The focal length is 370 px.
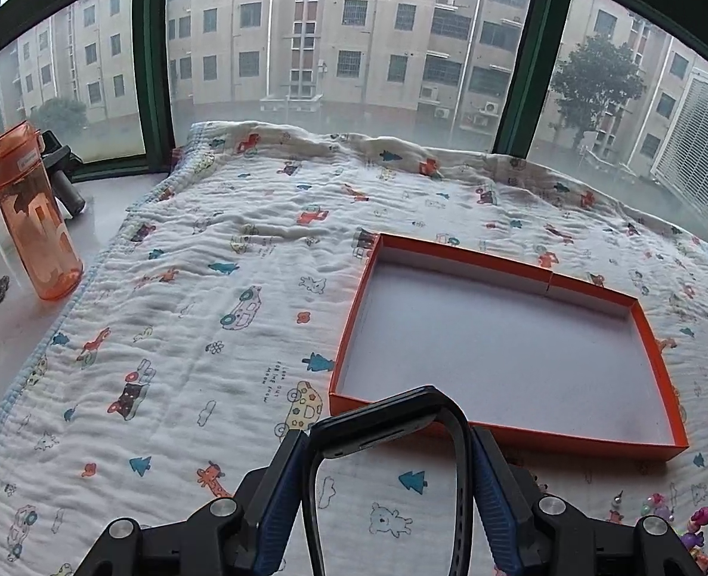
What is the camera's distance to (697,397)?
0.25 meters

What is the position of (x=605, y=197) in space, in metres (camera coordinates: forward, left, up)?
(0.524, -0.433, 0.176)

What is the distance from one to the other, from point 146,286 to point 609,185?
0.73 metres

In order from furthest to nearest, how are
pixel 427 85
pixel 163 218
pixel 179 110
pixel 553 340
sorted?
1. pixel 179 110
2. pixel 427 85
3. pixel 163 218
4. pixel 553 340

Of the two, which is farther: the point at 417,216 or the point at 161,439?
the point at 417,216

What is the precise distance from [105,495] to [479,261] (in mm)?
385

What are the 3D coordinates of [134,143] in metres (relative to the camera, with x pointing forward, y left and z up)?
(0.592, 0.435, 0.298)

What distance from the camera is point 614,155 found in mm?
499

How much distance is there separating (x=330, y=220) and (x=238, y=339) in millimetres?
186

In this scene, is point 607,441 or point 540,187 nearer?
point 607,441

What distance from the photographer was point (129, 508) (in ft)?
0.58

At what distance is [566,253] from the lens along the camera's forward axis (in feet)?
1.37

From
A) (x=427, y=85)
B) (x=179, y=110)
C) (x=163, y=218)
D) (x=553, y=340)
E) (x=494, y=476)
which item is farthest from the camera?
(x=179, y=110)

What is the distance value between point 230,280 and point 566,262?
0.39 meters

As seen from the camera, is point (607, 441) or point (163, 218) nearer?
point (607, 441)

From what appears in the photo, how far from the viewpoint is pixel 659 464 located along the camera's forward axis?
204 mm

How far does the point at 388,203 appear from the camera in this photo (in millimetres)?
456

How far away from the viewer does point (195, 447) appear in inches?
8.56

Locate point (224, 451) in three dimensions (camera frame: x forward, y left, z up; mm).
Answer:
(218, 90, -106)

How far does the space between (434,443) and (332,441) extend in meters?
0.15

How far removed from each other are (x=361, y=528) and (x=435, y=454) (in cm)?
7.2

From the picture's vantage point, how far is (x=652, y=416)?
0.24 metres

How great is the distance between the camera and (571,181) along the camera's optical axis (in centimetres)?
51.5
